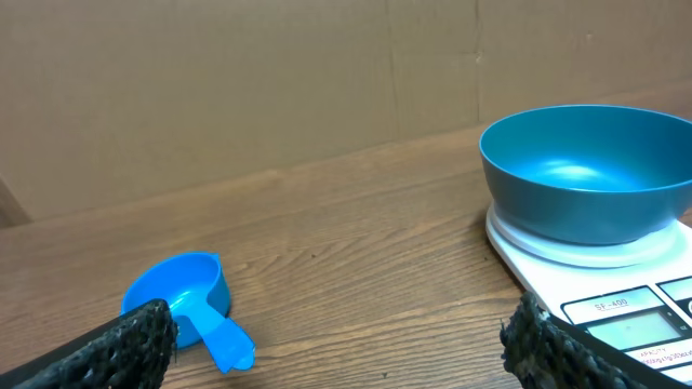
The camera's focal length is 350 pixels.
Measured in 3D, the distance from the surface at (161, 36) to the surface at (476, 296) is 52.9 centimetres.
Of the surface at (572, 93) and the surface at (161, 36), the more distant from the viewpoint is the surface at (572, 93).
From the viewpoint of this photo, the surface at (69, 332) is 34.9 centimetres away.
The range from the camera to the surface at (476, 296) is 30.1 centimetres.
